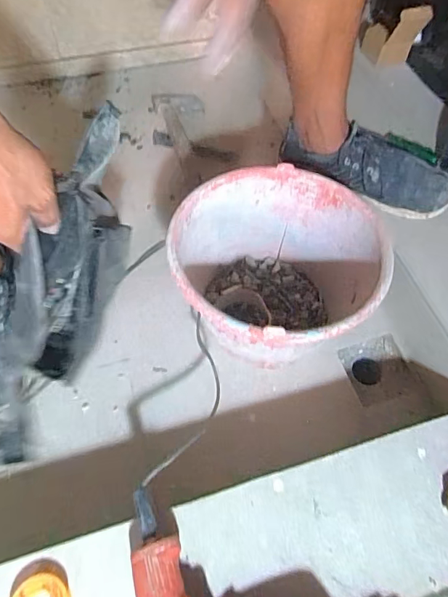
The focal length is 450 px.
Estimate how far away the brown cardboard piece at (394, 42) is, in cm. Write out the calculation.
Opposite edges: (359, 41), (432, 17)
True span ≈ 15.7 cm
Span in the image = √((432 - 359)² + (41 - 17)²) = 77 px
Distance = focal length · true span / span in the image = 450 · 15.7 / 77 = 91.8 cm
